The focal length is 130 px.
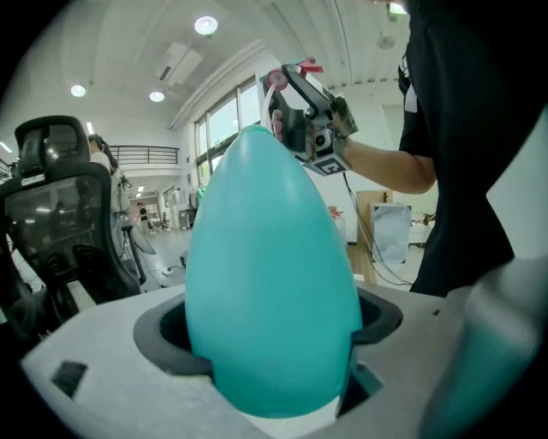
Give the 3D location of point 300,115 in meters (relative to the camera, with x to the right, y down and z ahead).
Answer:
(0.047, -0.185, 0.192)

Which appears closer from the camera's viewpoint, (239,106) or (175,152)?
(239,106)

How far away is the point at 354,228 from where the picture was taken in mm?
2104

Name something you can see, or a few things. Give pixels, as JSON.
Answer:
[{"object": "bottle", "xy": [270, 275]}]

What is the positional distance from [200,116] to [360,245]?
257.69 inches

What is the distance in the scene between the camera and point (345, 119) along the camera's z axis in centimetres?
16.1

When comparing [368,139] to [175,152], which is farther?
[175,152]

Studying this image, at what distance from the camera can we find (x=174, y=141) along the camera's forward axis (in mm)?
4212

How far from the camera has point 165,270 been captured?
1.37 metres

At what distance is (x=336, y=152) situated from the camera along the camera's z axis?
0.17 metres

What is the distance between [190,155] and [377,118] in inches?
222.31

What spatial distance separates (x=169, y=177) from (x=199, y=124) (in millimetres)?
2577

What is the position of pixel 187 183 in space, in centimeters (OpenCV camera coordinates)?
(-342.5, -141.7, 441.2)

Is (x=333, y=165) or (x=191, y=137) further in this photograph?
(x=191, y=137)

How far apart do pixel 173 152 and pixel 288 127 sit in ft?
21.27

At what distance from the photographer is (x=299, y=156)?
8.25 inches

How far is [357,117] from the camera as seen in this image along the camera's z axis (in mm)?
1720

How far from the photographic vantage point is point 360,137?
1.81 meters
